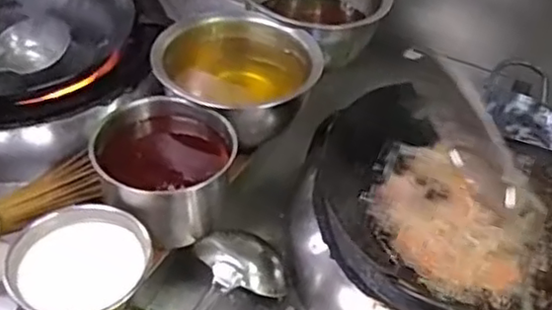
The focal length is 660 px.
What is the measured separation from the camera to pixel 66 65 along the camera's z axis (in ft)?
3.96

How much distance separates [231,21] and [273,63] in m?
0.10

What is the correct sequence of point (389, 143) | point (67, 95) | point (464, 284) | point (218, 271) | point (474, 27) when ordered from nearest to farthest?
1. point (464, 284)
2. point (218, 271)
3. point (389, 143)
4. point (67, 95)
5. point (474, 27)

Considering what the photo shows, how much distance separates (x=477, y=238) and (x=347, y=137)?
252 mm

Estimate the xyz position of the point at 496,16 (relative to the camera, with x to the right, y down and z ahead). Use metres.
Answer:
(0.499, -0.314, 1.450)

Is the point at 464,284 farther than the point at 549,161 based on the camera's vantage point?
No

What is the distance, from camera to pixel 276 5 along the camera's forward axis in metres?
1.33

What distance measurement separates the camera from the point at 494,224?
0.88 meters

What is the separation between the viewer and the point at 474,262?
0.83 meters

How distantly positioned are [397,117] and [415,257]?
9.65 inches

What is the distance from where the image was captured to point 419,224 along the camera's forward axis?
2.873 feet

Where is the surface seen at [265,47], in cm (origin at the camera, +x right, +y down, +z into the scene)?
(-1.8, -18.3, 112.1)

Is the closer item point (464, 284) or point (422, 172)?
point (464, 284)

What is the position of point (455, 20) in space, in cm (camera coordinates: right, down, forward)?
(40.5, -30.4, 144.9)

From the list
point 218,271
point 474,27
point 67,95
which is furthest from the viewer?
point 474,27

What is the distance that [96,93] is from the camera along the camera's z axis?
115.6 cm

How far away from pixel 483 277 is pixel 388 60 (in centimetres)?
73.8

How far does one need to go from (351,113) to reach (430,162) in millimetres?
141

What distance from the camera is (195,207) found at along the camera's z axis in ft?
3.02

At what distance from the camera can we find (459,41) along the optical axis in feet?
4.83

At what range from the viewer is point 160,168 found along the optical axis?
1.00m

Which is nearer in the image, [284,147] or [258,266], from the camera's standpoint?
[258,266]

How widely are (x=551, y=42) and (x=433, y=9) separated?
0.985ft
